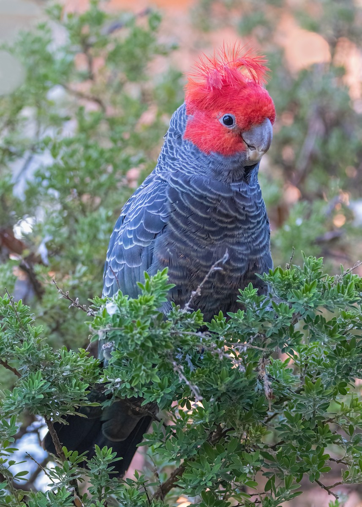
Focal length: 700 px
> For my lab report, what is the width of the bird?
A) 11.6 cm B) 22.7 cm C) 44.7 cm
A) 11.6 cm
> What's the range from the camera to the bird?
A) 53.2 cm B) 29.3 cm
A) 53.2 cm
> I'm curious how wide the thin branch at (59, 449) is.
0.5 cm.
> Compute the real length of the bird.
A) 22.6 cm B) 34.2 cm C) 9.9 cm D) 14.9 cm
B) 34.2 cm
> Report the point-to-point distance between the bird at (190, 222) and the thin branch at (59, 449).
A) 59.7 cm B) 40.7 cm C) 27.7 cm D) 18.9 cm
D) 18.9 cm
